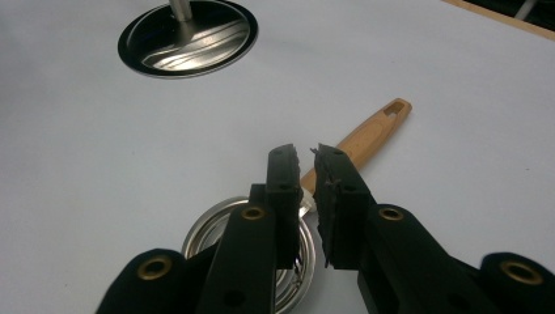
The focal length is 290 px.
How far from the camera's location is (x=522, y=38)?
28.3 cm

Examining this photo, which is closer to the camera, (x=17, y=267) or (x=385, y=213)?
(x=385, y=213)

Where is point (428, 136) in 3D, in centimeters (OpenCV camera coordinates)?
(11.5, -1.5, 21.5)

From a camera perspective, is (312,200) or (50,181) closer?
(312,200)

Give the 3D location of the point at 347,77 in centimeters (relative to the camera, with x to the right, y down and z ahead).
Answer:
(6.4, -7.1, 25.7)

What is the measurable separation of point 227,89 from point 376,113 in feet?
0.419

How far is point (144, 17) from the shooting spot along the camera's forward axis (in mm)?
310

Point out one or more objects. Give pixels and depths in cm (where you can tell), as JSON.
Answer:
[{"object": "bowl", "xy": [216, 236]}, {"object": "handle", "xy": [365, 134], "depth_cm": 19.7}]

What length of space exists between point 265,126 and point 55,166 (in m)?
0.159

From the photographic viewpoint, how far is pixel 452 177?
0.638 ft

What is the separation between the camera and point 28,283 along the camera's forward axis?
0.162m

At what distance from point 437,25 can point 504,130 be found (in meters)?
0.146

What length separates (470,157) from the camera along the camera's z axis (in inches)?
8.01

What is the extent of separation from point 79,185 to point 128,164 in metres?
0.035

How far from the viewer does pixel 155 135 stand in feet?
0.734

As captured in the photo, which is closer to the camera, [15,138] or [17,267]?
[17,267]

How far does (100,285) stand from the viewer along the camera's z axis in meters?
0.160

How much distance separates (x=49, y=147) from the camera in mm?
220
